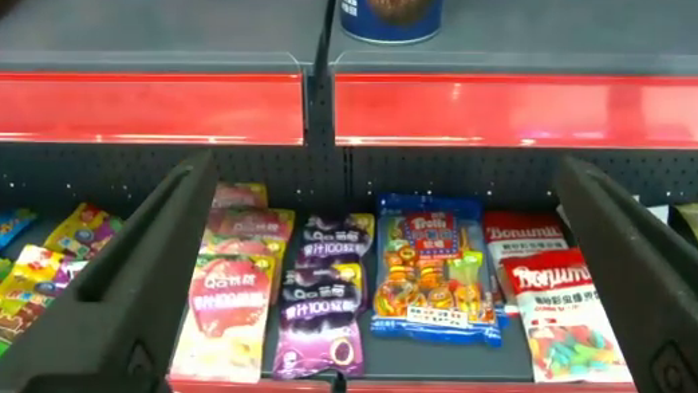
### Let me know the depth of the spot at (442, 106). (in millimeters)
Approx. 240 millimeters

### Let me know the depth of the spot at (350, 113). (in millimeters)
Approx. 243 millimeters

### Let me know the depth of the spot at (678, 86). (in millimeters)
Approx. 232 millimeters

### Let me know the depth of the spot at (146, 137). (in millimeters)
Approx. 258 millimeters

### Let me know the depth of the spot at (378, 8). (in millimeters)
Approx. 250 millimeters

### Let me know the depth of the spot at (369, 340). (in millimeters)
Approx. 557 millimeters

